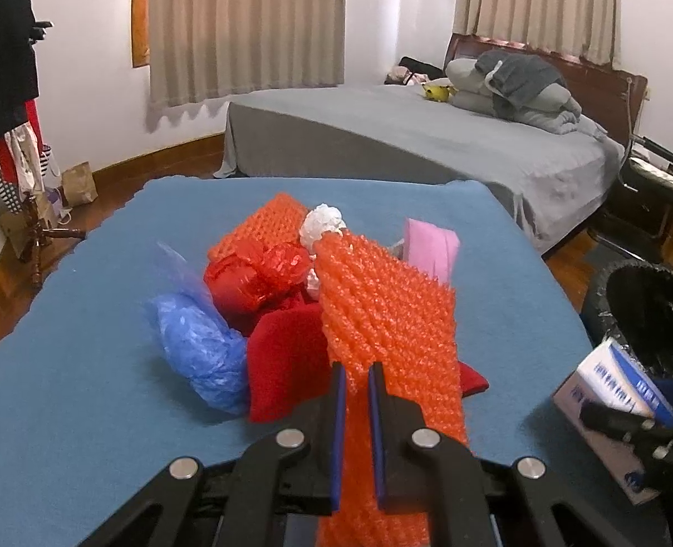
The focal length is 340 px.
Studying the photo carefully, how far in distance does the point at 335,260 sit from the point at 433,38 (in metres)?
3.50

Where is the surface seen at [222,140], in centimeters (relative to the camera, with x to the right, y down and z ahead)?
(-84.1, -98.0, 229.2)

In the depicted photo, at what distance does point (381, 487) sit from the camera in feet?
0.21

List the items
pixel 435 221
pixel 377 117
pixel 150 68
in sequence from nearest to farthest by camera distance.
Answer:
pixel 435 221
pixel 377 117
pixel 150 68

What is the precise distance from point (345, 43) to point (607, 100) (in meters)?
2.15

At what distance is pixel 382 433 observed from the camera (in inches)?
3.13

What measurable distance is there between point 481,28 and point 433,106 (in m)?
1.55

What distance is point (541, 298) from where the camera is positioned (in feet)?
0.94

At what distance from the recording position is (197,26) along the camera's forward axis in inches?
66.31

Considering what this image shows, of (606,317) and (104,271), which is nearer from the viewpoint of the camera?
(606,317)

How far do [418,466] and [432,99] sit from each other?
7.256 feet

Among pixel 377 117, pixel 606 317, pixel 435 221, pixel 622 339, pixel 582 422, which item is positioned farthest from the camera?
pixel 377 117

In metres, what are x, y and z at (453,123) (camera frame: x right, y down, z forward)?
(0.448, -0.590, 1.190)

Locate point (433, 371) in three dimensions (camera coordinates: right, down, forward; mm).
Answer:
(44, 44, 146)

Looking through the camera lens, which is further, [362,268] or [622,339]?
[622,339]

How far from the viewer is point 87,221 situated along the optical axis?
159.2cm

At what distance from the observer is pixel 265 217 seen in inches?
12.82

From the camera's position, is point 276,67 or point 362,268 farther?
point 276,67

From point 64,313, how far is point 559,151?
1.48 metres

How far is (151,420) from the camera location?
18.7 centimetres

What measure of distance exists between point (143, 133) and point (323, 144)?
1540 mm

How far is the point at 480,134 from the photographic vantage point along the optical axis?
1.06 m

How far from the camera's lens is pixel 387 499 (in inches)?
2.44
